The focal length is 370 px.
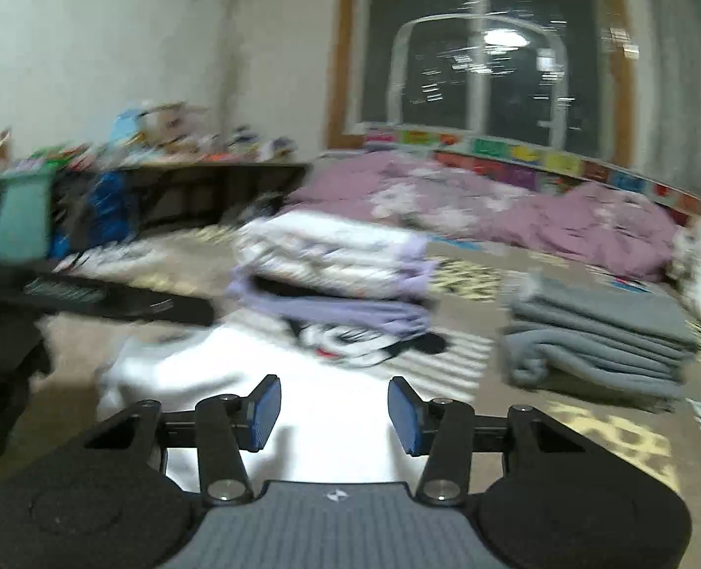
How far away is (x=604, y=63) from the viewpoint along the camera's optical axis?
1152 mm

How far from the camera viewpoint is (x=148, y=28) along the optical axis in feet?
4.265

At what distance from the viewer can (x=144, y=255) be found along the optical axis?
639 mm

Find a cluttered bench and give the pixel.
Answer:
[181,171]

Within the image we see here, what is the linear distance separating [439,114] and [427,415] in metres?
1.701

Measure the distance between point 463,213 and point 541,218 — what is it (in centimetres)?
29.4

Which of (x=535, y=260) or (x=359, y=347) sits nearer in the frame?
(x=359, y=347)

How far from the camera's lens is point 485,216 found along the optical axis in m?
1.215

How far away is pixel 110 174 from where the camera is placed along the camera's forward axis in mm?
1007

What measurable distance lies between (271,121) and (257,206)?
58.7cm

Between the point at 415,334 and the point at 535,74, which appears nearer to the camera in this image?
the point at 415,334

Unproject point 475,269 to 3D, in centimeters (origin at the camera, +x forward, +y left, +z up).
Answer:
(78.1, -27.9, 3.4)

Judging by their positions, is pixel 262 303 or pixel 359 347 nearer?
pixel 359 347

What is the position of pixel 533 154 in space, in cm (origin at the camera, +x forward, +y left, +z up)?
(137.1, -79.6, 56.7)

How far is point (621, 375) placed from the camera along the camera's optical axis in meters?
0.288

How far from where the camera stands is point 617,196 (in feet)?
3.710

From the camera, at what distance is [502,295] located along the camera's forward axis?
620mm

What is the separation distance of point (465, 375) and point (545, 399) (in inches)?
3.42
